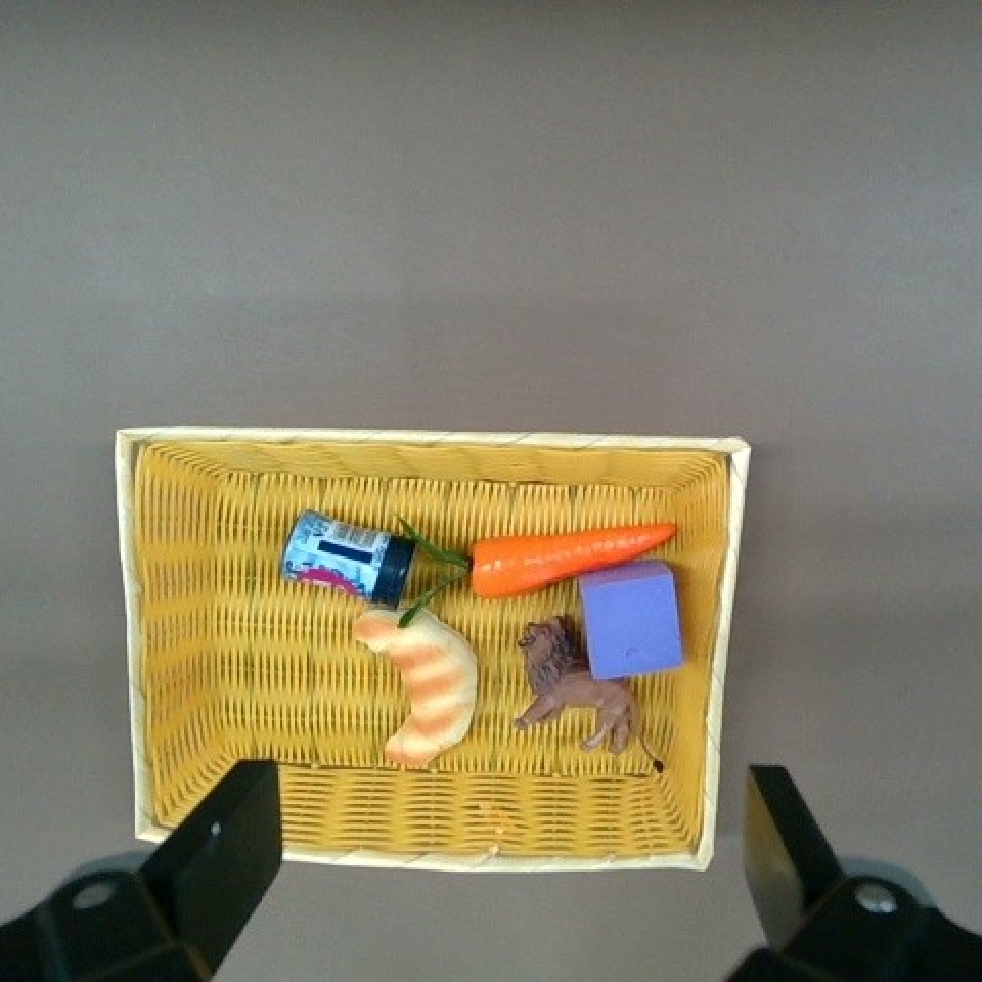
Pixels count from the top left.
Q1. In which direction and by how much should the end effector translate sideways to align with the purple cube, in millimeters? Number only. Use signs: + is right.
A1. 51

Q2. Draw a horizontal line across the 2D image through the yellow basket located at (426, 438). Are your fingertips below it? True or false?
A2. true

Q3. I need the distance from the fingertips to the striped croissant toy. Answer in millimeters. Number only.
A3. 385

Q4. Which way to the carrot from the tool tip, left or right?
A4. right

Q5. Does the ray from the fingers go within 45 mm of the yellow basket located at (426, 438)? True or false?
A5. false

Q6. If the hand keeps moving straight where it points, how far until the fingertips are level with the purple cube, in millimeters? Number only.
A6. 336

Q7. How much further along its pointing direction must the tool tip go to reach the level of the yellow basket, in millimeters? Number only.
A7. 322

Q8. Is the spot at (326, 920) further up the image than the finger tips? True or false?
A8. false

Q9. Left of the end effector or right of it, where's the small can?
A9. left

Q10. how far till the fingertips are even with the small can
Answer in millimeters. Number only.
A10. 348

